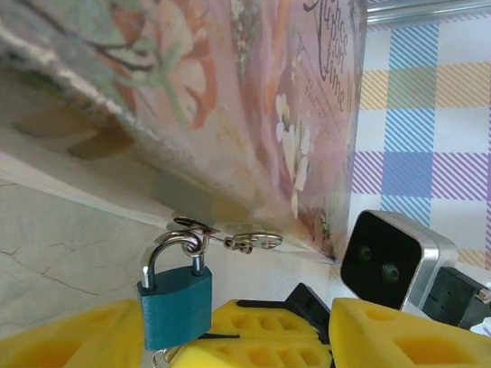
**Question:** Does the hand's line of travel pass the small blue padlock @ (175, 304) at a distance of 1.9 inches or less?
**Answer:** Yes.

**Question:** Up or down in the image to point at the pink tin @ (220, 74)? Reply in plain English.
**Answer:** Camera frame says up.

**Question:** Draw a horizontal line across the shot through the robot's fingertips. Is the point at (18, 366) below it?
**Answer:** Yes.

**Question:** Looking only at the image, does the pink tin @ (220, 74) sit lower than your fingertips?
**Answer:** No.

